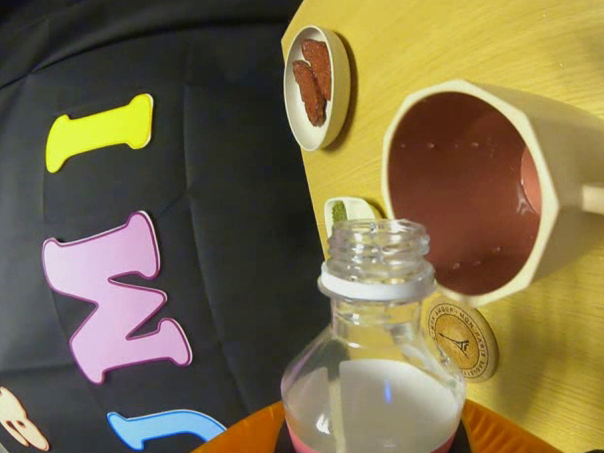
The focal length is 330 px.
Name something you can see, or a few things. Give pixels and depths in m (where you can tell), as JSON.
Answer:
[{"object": "round printed coaster", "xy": [462, 340], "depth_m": 0.231}, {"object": "cream faceted cup", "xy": [576, 164]}, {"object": "clear plastic bottle", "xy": [373, 373]}]

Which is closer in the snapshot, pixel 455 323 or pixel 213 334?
pixel 455 323

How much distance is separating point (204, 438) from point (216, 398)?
0.427ft

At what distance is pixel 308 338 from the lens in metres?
0.632

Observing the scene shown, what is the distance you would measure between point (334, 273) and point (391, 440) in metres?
0.062

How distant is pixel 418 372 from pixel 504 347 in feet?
0.548

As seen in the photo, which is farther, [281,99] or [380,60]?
[281,99]

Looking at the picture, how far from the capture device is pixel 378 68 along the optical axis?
11.95 inches

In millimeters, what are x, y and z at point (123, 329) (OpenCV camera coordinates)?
(-387, 221, 577)

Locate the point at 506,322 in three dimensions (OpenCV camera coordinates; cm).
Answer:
(14.4, 7.7, 18.9)

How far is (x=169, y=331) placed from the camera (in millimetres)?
592

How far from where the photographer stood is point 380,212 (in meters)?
0.358

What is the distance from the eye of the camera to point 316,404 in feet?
0.282

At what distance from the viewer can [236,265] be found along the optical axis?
2.093 feet

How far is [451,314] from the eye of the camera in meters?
0.240

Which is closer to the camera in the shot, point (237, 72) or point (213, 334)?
point (213, 334)

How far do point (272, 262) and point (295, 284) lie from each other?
0.224 feet

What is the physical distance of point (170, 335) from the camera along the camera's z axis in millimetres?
591
